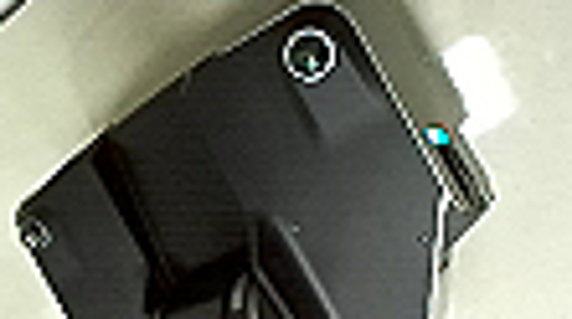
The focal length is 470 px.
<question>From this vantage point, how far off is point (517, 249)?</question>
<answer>787 mm</answer>
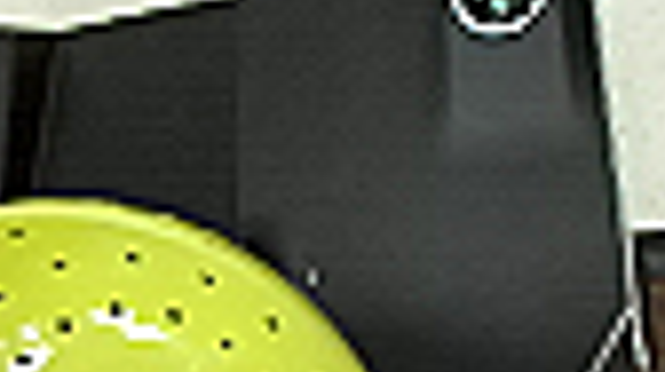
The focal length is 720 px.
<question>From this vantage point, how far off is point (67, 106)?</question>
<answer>575 mm</answer>
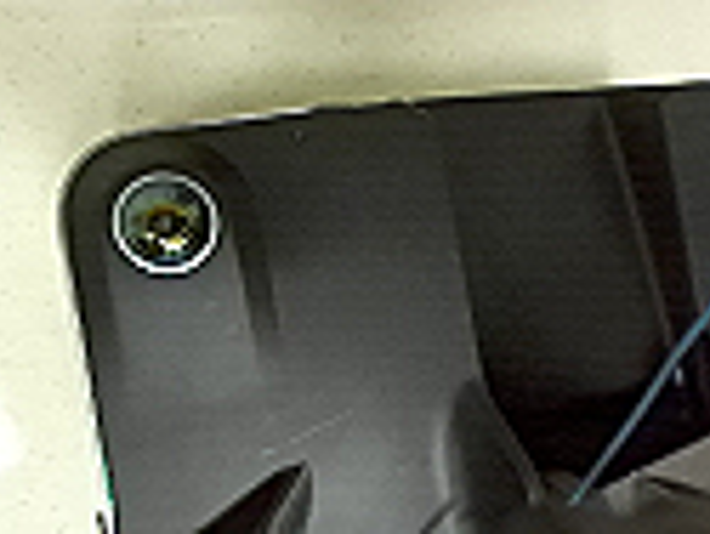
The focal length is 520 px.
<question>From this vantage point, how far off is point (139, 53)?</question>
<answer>534 mm</answer>
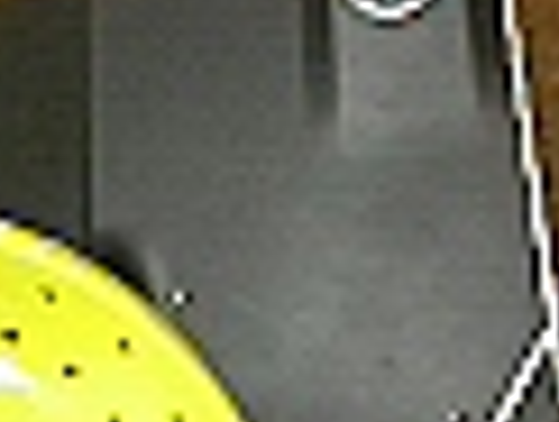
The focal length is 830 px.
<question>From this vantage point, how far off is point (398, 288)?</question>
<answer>420 mm</answer>
